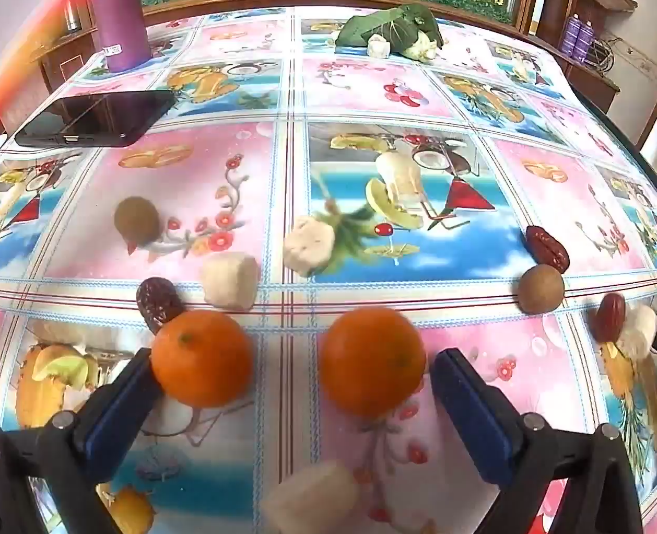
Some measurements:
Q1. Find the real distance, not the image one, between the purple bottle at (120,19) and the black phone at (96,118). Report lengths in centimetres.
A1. Approximately 18.8 centimetres.

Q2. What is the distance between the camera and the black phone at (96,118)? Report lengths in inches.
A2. Approximately 7.5 inches.

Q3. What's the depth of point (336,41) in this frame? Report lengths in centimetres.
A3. Approximately 31.7 centimetres.

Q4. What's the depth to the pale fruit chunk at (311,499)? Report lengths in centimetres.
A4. Approximately 8.5 centimetres.

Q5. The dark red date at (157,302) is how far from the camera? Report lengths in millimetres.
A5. Approximately 106 millimetres.

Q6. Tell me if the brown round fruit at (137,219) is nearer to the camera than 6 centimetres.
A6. No.

